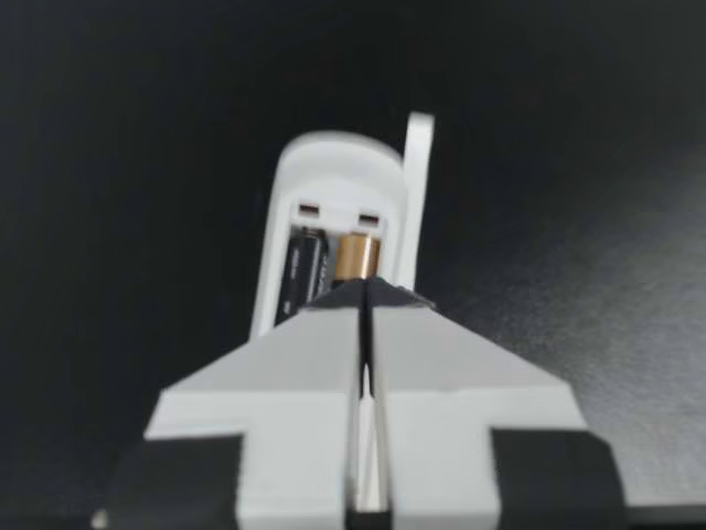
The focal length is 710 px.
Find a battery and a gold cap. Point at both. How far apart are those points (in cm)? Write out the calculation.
Battery: pixel (307, 251), depth ≈ 23.6 cm
Gold cap: pixel (359, 251), depth ≈ 22.4 cm
Offset in the image plane ≈ 1.8 cm
Depth offset = 23.6 − 22.4 = 1.2 cm
Total distance = √(offset in the image plane² + depth offset²) = √(1.8² + 1.2²) = 2.2 cm
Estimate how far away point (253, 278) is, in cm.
25.2
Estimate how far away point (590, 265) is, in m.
0.264
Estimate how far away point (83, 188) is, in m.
0.254
